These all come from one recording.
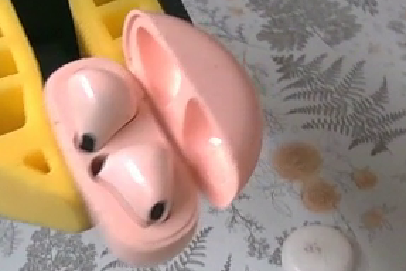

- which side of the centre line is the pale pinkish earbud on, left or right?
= left
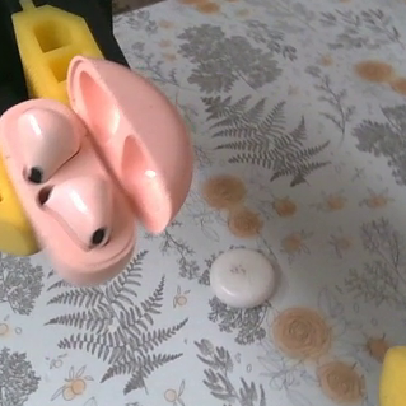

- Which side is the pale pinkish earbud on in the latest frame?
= left
